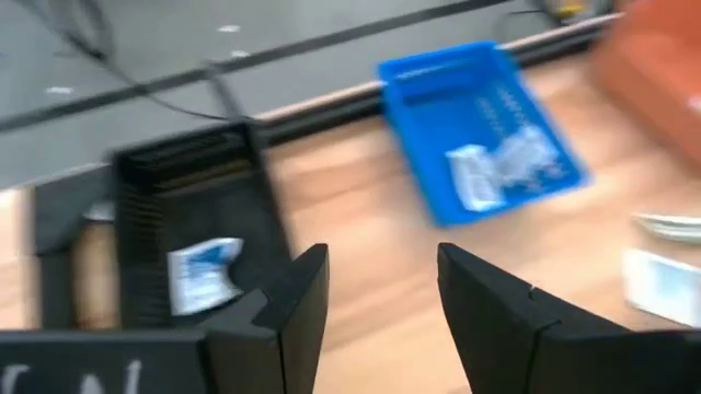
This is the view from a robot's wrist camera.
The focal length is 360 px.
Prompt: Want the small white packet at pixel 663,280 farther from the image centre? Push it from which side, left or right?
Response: left

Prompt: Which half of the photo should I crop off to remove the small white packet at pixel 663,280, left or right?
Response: right

